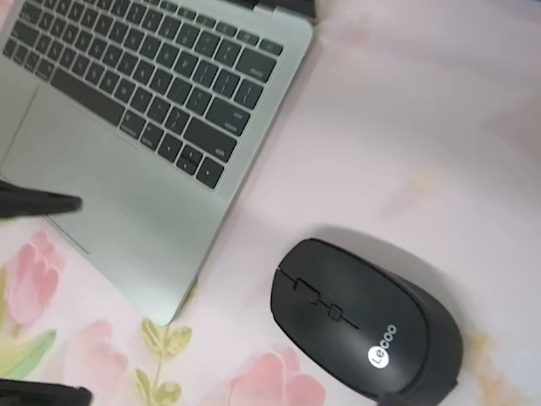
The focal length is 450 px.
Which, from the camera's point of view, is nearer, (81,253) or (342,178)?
(342,178)

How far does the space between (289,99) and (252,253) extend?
98mm

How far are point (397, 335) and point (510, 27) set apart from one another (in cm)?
16.4

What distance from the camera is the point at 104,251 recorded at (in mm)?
330

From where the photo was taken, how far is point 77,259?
34.6 centimetres

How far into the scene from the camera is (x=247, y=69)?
0.989 feet

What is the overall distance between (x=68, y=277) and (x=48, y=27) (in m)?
0.214

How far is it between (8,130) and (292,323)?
1.010 feet

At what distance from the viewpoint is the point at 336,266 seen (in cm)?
25.6

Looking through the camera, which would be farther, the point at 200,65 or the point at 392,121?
the point at 200,65

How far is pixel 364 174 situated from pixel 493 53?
0.296ft

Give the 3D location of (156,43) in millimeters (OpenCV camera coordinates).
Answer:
(-89, -116, 330)

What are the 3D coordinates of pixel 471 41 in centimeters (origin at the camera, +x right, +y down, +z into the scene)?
(10.9, -8.5, 26.7)

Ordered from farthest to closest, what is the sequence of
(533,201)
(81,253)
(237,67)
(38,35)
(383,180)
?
1. (38,35)
2. (81,253)
3. (237,67)
4. (383,180)
5. (533,201)

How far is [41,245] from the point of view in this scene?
0.359 meters

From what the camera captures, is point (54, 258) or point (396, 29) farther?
point (54, 258)

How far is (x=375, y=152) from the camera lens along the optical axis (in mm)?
278

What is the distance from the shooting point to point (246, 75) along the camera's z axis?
302 mm

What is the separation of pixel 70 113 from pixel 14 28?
0.409 ft

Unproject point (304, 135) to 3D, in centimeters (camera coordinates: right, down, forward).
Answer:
(2.0, -4.2, 29.3)

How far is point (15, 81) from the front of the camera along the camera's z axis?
38.3 centimetres

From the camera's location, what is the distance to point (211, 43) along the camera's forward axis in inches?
12.33

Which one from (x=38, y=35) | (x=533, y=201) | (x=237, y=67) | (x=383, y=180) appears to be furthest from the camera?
(x=38, y=35)
